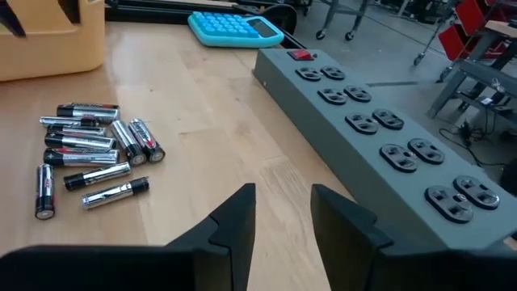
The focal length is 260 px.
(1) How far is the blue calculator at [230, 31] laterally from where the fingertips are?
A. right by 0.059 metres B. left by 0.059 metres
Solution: B
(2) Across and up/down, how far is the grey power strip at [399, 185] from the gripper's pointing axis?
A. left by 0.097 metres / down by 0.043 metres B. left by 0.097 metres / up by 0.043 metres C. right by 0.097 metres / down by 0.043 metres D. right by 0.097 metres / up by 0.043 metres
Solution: C
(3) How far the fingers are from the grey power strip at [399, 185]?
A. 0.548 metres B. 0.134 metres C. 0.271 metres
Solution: B
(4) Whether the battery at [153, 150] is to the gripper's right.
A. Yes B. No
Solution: B
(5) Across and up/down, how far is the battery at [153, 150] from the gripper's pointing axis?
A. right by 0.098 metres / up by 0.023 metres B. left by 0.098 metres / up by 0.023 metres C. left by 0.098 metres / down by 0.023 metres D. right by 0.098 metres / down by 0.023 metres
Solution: C
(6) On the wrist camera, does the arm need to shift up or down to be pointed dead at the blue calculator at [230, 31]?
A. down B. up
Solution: B
